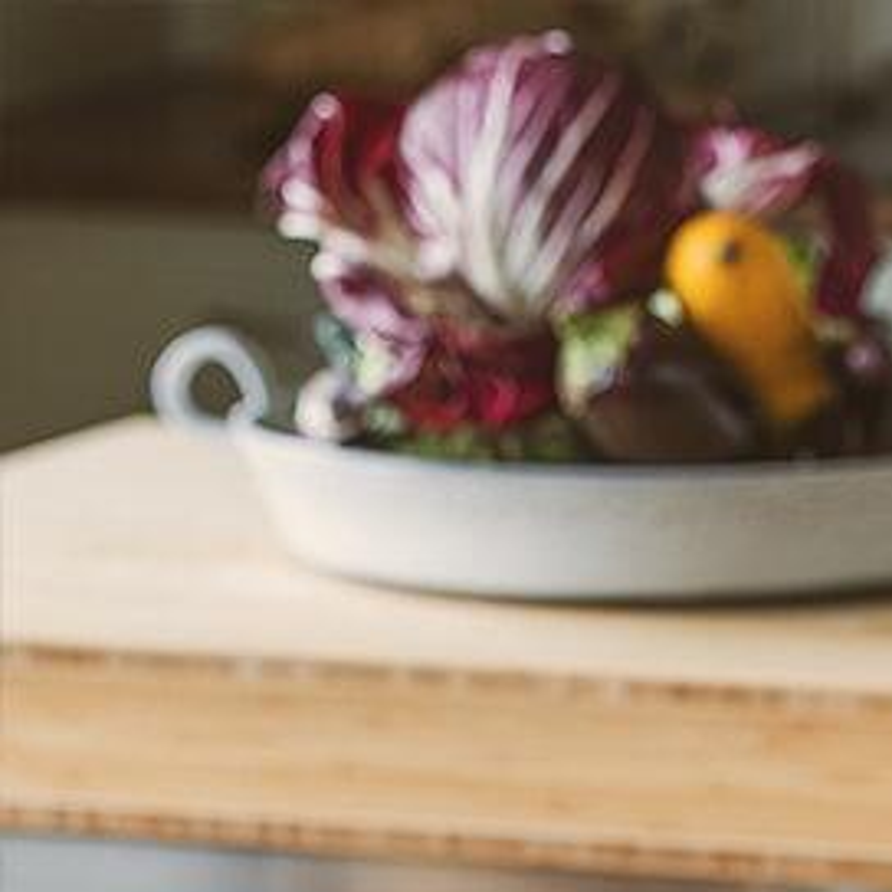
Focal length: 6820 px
Depth of the surface at x=732, y=611 from the viewer? Round it. Depth: 321 cm.
The purple vegetable at x=480, y=221 — depth? Round it. Estimated at 318 cm.
How far away does the white ceramic bowl sit from the point where this was shot? Round it. Around 316 cm.
how far is it the purple vegetable at x=480, y=221 to the white ceramic bowl at x=634, y=506
Round it. Close to 15 cm.
